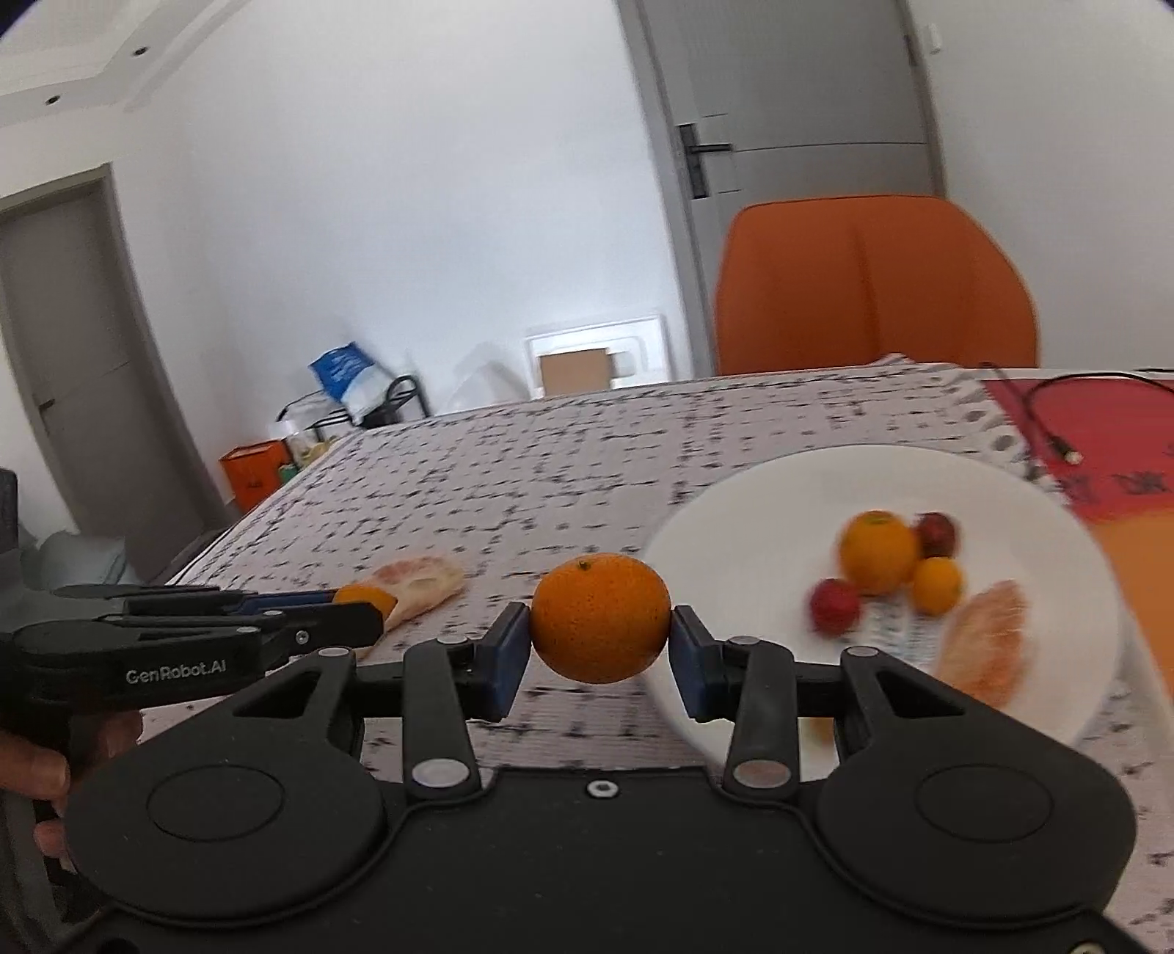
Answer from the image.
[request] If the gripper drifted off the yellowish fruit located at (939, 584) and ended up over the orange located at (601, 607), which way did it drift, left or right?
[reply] Left
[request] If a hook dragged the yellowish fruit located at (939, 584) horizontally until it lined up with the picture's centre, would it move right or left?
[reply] Left
